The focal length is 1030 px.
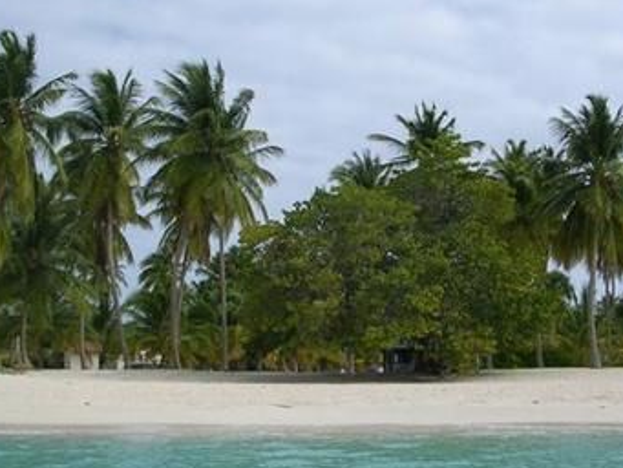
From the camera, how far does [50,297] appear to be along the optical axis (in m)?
44.9

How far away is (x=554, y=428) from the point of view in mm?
19997

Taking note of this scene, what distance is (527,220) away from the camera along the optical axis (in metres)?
43.6

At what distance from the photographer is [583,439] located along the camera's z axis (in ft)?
60.6

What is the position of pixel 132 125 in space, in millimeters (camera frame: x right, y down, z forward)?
(-6995, -4241, 40833)

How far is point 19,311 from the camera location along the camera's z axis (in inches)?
1973

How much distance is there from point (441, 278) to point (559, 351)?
66.4 feet

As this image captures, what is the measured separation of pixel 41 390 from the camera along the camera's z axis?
25.6 metres

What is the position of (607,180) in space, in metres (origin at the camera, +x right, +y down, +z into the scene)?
(11.27, -2.05, 38.98)

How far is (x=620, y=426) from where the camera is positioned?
2032 centimetres

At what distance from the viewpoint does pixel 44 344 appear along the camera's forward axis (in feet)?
196

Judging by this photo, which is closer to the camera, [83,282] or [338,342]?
[338,342]

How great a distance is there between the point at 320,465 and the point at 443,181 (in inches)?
802

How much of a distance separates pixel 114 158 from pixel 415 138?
1186 cm

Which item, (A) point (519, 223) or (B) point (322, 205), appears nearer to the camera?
(B) point (322, 205)

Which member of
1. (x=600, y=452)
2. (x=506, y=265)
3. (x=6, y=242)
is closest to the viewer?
(x=600, y=452)

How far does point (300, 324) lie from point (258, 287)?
2335 millimetres

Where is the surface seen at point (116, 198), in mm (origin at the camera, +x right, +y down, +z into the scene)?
(-7433, -1345, 39635)

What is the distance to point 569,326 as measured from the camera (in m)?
54.4

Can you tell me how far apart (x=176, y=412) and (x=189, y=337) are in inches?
1275

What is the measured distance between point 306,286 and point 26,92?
41.1 ft

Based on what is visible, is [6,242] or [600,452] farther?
[6,242]

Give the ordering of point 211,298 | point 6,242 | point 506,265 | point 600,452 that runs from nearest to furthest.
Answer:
1. point 600,452
2. point 506,265
3. point 6,242
4. point 211,298
